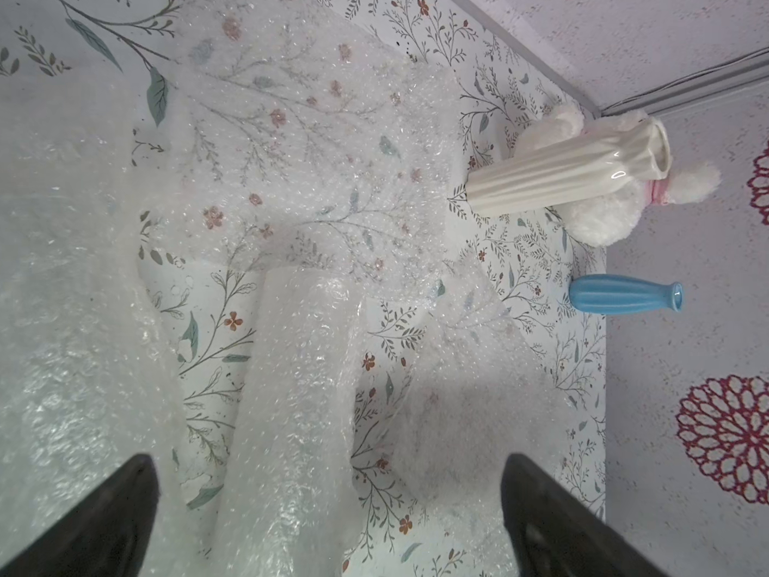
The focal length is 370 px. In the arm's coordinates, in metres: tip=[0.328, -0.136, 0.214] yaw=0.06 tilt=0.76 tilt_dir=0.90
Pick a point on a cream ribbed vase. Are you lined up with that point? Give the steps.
Cream ribbed vase: at (590, 165)
Spot straight below the gripper: (184, 359)
Offset right in the image ~ 0.334 m
Offset up in the image ~ 0.157 m
Image right, in the arm's axes = (cos(yaw), sin(yaw)) = (cos(0.06), sin(0.06)) = (0.998, 0.060)
Image up, in the arm's axes = (-sin(yaw), cos(yaw)) = (-0.060, 0.998)
Move = offset right * image right + offset up * image up = 0.334 * (0.998, 0.060) + 0.157 * (-0.060, 0.998) = (0.324, 0.177) m
Target = tip + move = (0.328, -0.136) + (0.324, 0.177) = (0.652, 0.041) m
Length of the move = sqrt(0.324**2 + 0.177**2) = 0.369 m
Lined up (within 0.02 m)? 0.369 >= 0.02, so no
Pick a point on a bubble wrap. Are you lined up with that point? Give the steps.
Bubble wrap: at (289, 515)
Spot straight below the gripper: (184, 359)
Offset right in the image ~ 0.055 m
Offset up in the image ~ -0.089 m
Image right, in the arm's axes = (cos(yaw), sin(yaw)) = (cos(0.06), sin(0.06)) = (0.998, 0.060)
Image up, in the arm's axes = (-sin(yaw), cos(yaw)) = (-0.060, 0.998)
Move = offset right * image right + offset up * image up = 0.055 * (0.998, 0.060) + (-0.089) * (-0.060, 0.998) = (0.060, -0.086) m
Target = tip + move = (0.328, -0.136) + (0.060, -0.086) = (0.388, -0.222) m
Length of the move = sqrt(0.060**2 + (-0.086)**2) = 0.105 m
Lined up (within 0.02 m)? 0.105 >= 0.02, so no
